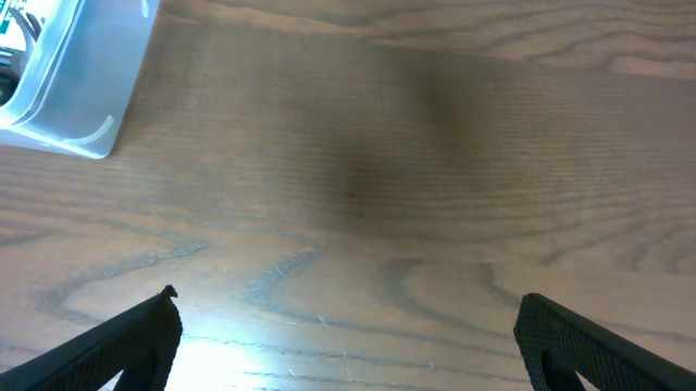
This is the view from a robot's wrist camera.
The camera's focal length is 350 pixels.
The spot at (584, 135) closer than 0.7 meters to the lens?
yes
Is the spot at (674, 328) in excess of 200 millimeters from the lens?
yes
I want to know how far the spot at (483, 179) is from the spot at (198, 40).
26.1 centimeters
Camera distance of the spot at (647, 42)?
32.8 centimeters
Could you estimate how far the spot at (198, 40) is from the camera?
29.1 centimeters
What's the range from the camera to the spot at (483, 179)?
28.6 centimeters
